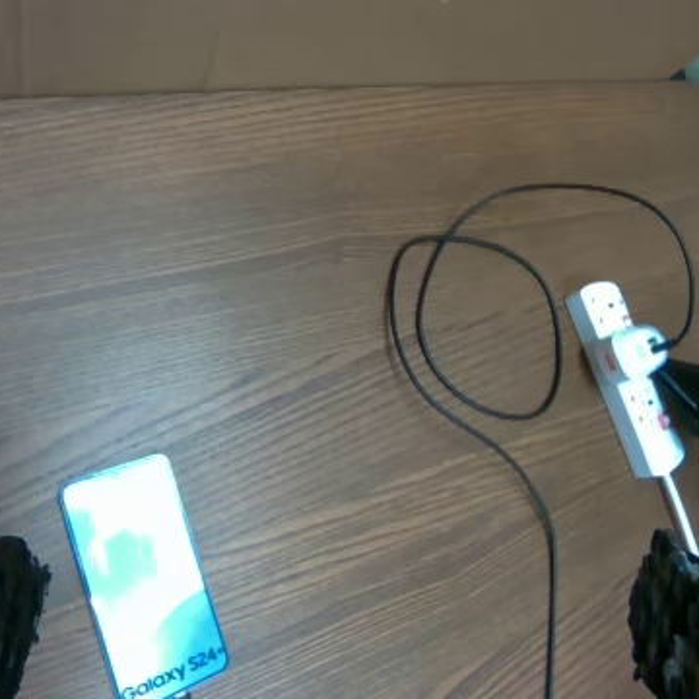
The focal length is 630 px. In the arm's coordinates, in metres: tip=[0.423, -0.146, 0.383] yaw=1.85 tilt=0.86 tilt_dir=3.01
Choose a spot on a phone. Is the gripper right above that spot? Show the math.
Phone: at (160, 633)
Going straight down, the gripper lands at: (101, 552)
Error right in the picture ≈ 0.044 m
Error up in the picture ≈ -0.052 m
Picture right, in the arm's axes = (cos(yaw), sin(yaw)) = (cos(1.85), sin(1.85)) = (-0.276, 0.961)
Picture up, in the arm's axes = (-sin(yaw), cos(yaw)) = (-0.961, -0.276)
Move = error right · picture right + error up · picture up = 0.044 · (-0.276, 0.961) + (-0.052) · (-0.961, -0.276) = (0.038, 0.057) m
New position = tip + move = (0.423, -0.146) + (0.038, 0.057) = (0.461, -0.089) m
Length of the move = √(0.038² + 0.057²) = 0.069 m
Lined up (within 0.02 m)? 0.069 ≥ 0.02, so no
